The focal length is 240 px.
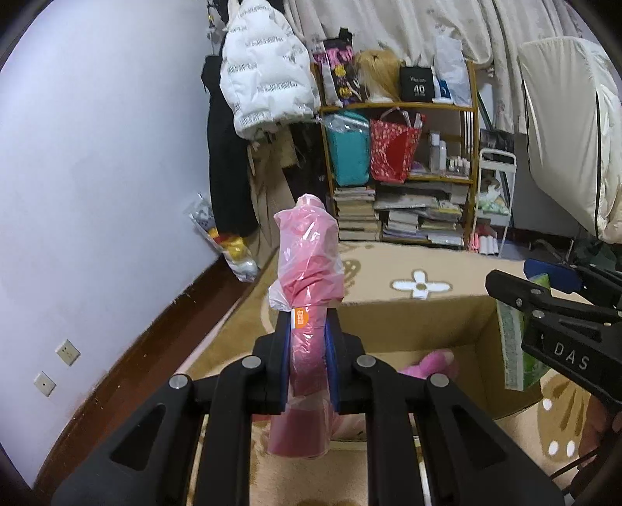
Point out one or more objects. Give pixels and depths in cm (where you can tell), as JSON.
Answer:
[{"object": "wooden shelf", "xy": [443, 178], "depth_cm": 89.7}, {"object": "clear plastic bag", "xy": [308, 256]}, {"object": "tissue pack", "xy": [517, 343]}, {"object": "white rolling cart", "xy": [494, 202], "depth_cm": 83.0}, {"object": "wall", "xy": [97, 155]}, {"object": "open cardboard box", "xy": [408, 315], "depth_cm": 25.0}]

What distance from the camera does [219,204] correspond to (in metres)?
0.974

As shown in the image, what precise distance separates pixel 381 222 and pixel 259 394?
116.0 cm

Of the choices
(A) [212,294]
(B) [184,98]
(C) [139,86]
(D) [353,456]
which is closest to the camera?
(D) [353,456]

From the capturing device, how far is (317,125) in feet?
3.468

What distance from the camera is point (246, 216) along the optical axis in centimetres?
103.6

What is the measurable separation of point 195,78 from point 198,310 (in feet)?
4.016

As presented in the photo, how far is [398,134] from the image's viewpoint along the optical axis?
79.7 cm

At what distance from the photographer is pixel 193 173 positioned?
3.373ft

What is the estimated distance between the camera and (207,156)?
42.27 inches

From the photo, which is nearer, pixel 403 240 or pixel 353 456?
pixel 353 456

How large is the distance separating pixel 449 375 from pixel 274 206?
100.1cm

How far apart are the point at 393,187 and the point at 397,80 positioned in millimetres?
514

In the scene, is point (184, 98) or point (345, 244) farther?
point (184, 98)

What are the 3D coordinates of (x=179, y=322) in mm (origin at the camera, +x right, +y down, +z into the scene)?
(-642, 340, 1042)

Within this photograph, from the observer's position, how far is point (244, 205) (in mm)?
1009

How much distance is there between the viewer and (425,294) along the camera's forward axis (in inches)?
15.17

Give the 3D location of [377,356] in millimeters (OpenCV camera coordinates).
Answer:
(96, 140, 299)
